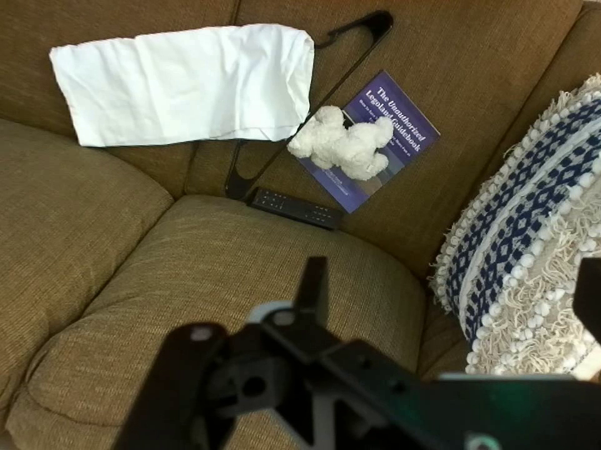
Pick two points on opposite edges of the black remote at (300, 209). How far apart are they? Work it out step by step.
Actual size ≈ 17.9 cm
Edges: (253, 196), (339, 221)
Size in pixels = √((339 − 253)² + (221 − 196)²) = 90 px
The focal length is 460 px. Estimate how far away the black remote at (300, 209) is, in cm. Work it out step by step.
Distance from the camera = focal length × actual size / size in pixels = 460 × 17.9 / 90 = 91.5 cm
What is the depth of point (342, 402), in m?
0.091
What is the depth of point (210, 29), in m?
0.817
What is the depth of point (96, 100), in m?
0.877
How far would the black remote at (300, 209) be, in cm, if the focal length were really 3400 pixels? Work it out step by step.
Distance from the camera = focal length × actual size / size in pixels = 3400 × 17.9 / 90 = 676.2 cm
